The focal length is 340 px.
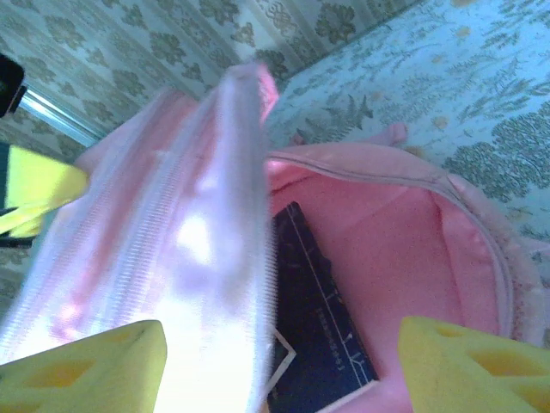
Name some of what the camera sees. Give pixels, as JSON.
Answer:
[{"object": "dark navy book", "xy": [314, 318]}]

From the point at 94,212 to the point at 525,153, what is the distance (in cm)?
32.5

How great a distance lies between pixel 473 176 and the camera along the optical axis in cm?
29.5

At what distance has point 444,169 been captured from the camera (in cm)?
31.7

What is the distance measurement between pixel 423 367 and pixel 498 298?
0.648ft

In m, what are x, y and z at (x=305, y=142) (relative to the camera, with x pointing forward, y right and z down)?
(0.477, 0.040, -0.090)

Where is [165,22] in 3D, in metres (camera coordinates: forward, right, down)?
(0.584, -0.197, -0.322)

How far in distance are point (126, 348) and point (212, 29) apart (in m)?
0.618

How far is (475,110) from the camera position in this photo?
32.6 centimetres

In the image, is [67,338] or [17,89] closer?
[67,338]

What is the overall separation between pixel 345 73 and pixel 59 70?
1.994ft

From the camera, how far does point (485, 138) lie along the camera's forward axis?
30.4 cm

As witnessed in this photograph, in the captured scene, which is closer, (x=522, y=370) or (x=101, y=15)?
(x=522, y=370)

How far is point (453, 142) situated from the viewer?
0.325 metres

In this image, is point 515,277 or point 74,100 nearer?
point 515,277

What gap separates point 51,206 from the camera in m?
0.183

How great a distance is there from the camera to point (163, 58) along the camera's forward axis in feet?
2.127

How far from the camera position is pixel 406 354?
89 millimetres
